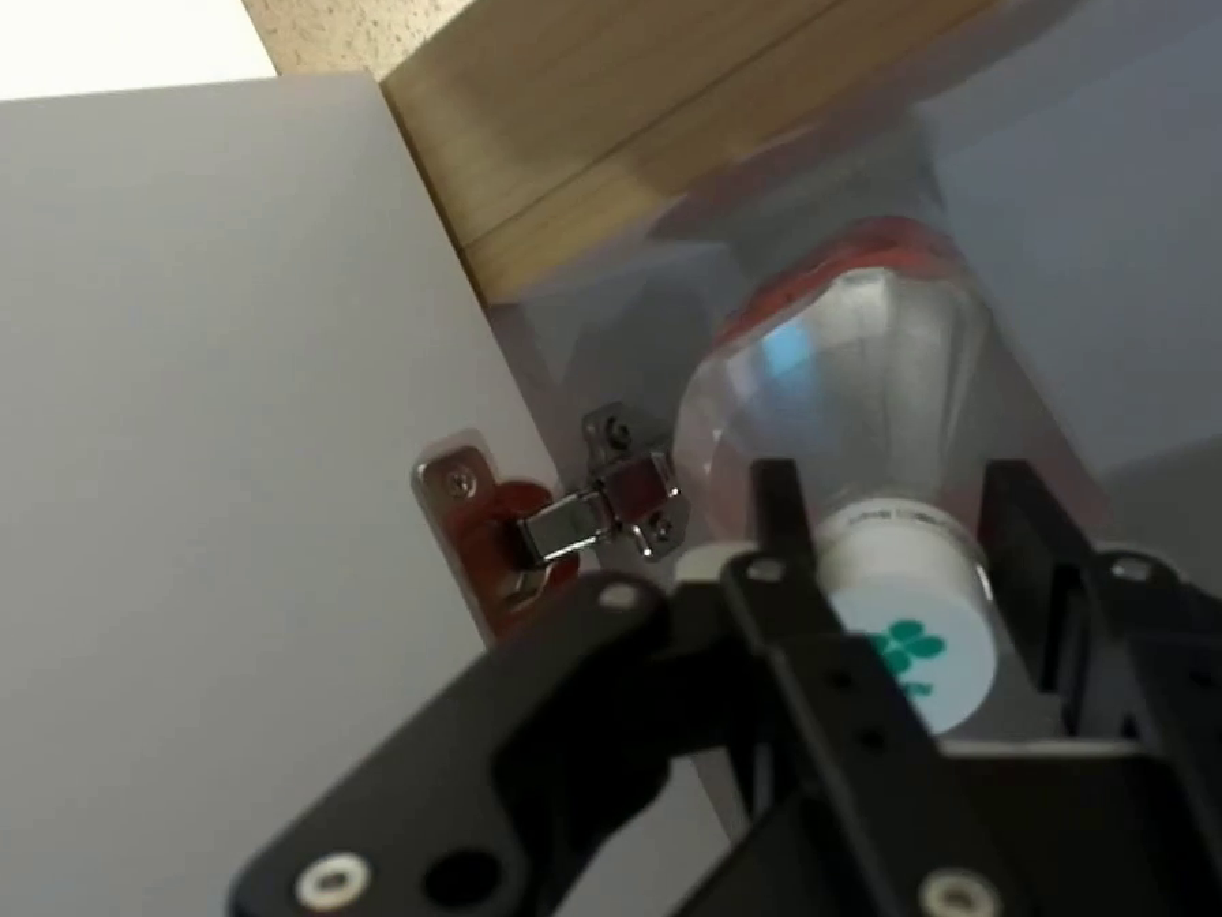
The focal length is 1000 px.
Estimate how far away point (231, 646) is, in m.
0.194
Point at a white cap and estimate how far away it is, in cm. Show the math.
Position in the image: (900, 564)
Edges: (846, 507), (990, 683)
Size in pixels = sqrt((990 - 846)**2 + (683 - 507)**2) = 227 px
Physical size ~ 3.6 cm
Depth = focal length * physical size / size in pixels = 1000 * 3.6 / 227 = 15.9 cm
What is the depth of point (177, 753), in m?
0.181
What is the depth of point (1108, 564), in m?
0.129
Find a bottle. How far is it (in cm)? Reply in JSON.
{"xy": [857, 380], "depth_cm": 20.1}
